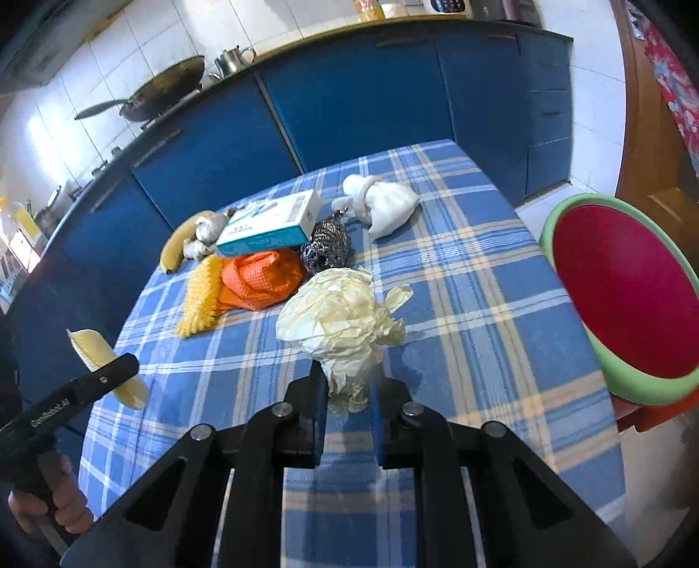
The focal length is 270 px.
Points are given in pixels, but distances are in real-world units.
The point at (x=309, y=238) and the point at (x=215, y=308) sit about 5.0 inches from each other.
The point at (x=337, y=407) and the point at (x=211, y=225) sit about 13.7 inches from each other.
The point at (x=427, y=187) and the point at (x=363, y=105) sit about 17.4 inches from each other.
Out of the point at (x=337, y=407) and the point at (x=215, y=308), closest to the camera is the point at (x=337, y=407).
In terms of distance to the camera, between the point at (x=211, y=225) and the point at (x=363, y=105) the larger belongs to the point at (x=363, y=105).
